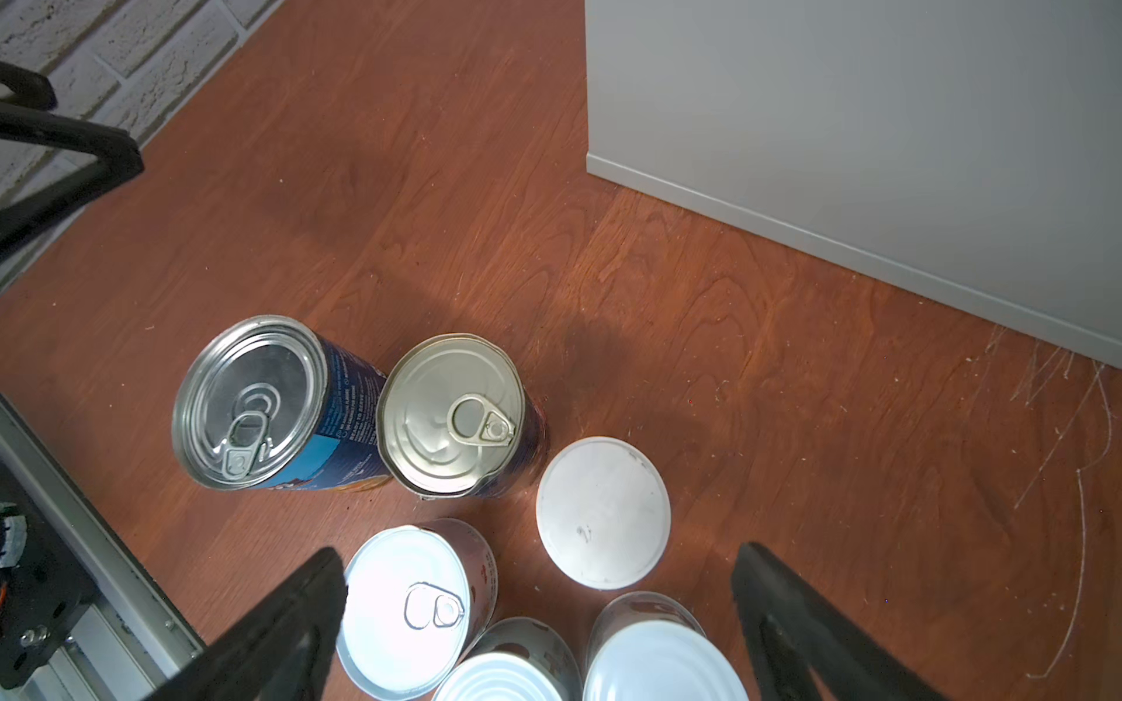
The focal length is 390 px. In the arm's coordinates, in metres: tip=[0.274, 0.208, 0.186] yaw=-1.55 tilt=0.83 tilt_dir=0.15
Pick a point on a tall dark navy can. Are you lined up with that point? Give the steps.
Tall dark navy can: pixel (454, 412)
Going straight down, the gripper lands at: (565, 530)
Error right in the picture ≈ -0.049 m
Error up in the picture ≈ 0.050 m
Picture right, in the arm's axes = (cos(yaw), sin(yaw)) = (cos(-1.55), sin(-1.55)) = (0.021, -1.000)
Picture up, in the arm's axes = (-sin(yaw), cos(yaw)) = (1.000, 0.021)
Move = error right × picture right + error up × picture up = -0.049 × (0.021, -1.000) + 0.050 × (1.000, 0.021) = (0.049, 0.050) m
New position = tip + move = (0.274, 0.208) + (0.049, 0.050) = (0.323, 0.258) m
Length of the move = √(0.049² + 0.050²) = 0.070 m
Lined up (within 0.02 m)? 0.070 ≥ 0.02, so no
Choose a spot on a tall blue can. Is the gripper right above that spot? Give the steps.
Tall blue can: pixel (260, 401)
Going straight down, the gripper lands at: (565, 530)
Error right in the picture ≈ -0.154 m
Error up in the picture ≈ 0.059 m
Picture right, in the arm's axes = (cos(yaw), sin(yaw)) = (cos(-1.55), sin(-1.55)) = (0.021, -1.000)
Picture up, in the arm's axes = (-sin(yaw), cos(yaw)) = (1.000, 0.021)
Move = error right × picture right + error up × picture up = -0.154 × (0.021, -1.000) + 0.059 × (1.000, 0.021) = (0.056, 0.155) m
New position = tip + move = (0.274, 0.208) + (0.056, 0.155) = (0.330, 0.363) m
Length of the move = √(0.056² + 0.155²) = 0.165 m
Lined up (within 0.02 m)? 0.165 ≥ 0.02, so no
